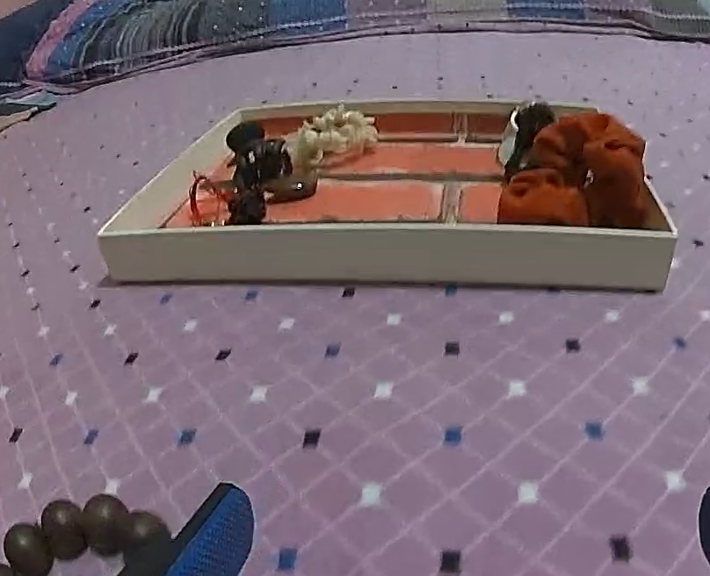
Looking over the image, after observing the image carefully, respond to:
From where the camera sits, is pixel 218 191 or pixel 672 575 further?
pixel 218 191

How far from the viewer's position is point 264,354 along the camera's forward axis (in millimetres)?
245

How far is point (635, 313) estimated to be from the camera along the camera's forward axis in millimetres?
238

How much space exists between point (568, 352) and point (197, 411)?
161 mm

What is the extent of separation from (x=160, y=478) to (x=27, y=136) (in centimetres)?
86.8

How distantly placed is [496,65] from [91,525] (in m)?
0.723

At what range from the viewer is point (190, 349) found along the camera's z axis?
0.841ft

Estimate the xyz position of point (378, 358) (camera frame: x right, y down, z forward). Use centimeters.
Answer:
(1.0, 3.0, 23.2)

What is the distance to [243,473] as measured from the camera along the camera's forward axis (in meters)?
0.189

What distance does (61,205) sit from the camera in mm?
475

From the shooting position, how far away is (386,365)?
8.96 inches

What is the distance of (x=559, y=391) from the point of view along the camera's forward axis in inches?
7.90

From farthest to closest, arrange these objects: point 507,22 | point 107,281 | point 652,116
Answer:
point 507,22 → point 652,116 → point 107,281

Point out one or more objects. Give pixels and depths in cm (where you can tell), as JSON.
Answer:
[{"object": "bead bracelet", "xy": [57, 550]}, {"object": "orange scrunchie", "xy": [575, 171], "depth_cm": 29.2}, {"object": "cream bracelet", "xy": [338, 132]}, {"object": "white tray", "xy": [382, 256], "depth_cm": 27.5}, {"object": "striped pillow", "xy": [382, 0], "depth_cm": 100.6}]

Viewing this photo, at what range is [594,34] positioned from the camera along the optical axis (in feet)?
3.103

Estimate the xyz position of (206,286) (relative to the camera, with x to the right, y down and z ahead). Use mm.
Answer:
(-86, -2, 303)

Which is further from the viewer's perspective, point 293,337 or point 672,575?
point 293,337

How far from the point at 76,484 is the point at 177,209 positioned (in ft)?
0.801
